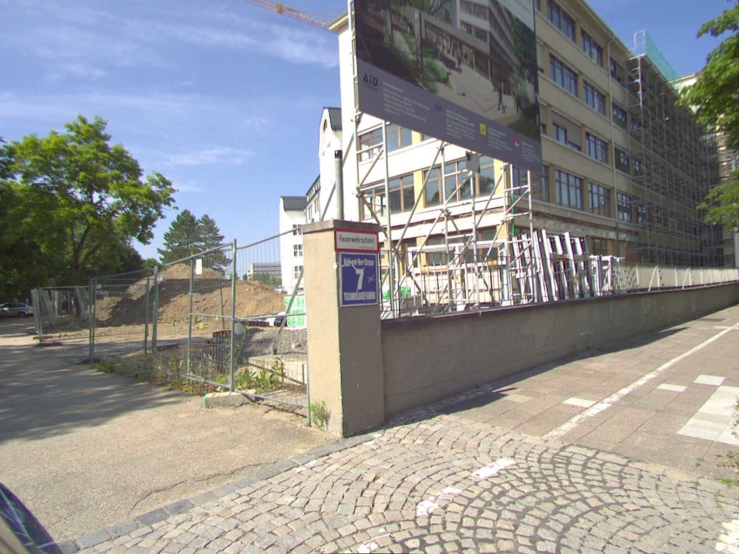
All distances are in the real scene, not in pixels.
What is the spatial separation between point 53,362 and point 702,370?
13.5 metres

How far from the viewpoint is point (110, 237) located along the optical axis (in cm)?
2489

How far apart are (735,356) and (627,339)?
2392mm

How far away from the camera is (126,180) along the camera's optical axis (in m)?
27.5

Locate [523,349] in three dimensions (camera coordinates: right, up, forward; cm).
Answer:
(229, -104, 681)

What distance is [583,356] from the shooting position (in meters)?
8.04

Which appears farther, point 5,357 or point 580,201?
point 580,201

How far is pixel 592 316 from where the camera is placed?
877 cm

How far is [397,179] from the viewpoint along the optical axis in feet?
105

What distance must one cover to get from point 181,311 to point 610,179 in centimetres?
3364

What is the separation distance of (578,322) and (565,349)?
0.68m

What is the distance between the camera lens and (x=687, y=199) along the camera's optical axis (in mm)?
52087

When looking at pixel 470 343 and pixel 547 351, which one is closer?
pixel 470 343

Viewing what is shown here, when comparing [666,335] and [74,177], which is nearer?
[666,335]

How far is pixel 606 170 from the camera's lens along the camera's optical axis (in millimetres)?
36762

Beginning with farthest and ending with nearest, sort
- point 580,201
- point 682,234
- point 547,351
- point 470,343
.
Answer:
point 682,234 → point 580,201 → point 547,351 → point 470,343

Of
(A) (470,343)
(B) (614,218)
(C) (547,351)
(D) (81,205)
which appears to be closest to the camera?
(A) (470,343)

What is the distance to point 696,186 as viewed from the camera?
55.4m

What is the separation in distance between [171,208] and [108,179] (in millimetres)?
3639

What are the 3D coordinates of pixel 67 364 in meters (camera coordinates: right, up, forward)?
(-6.99, -1.97, 10.73)

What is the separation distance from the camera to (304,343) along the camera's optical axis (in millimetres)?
10269

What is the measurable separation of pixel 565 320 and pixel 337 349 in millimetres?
4708

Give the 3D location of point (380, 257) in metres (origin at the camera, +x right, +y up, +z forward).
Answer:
(0.11, 0.19, 4.55)
